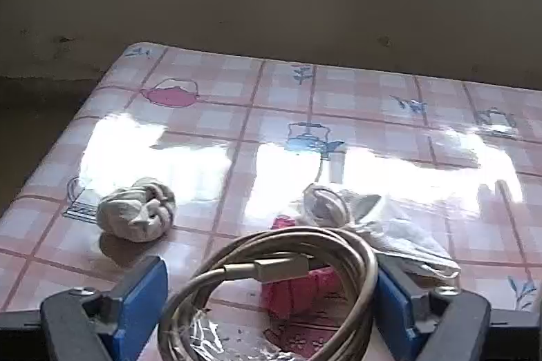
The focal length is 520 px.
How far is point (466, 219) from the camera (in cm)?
42.5
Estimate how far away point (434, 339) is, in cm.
8.1
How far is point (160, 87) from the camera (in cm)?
58.1
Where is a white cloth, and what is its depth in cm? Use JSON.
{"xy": [138, 212], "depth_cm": 37.0}
